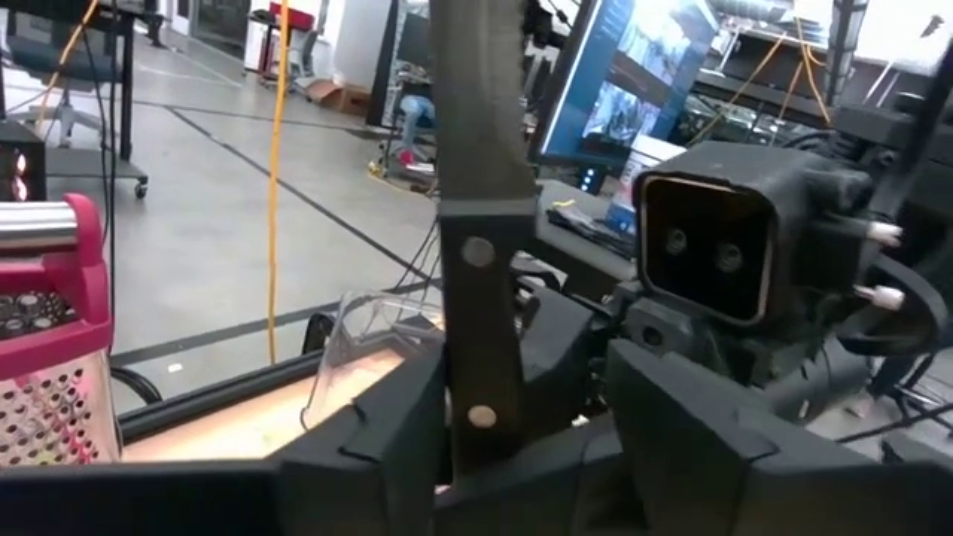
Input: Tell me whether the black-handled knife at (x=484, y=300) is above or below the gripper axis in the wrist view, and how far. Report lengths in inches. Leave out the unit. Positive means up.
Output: +0.7
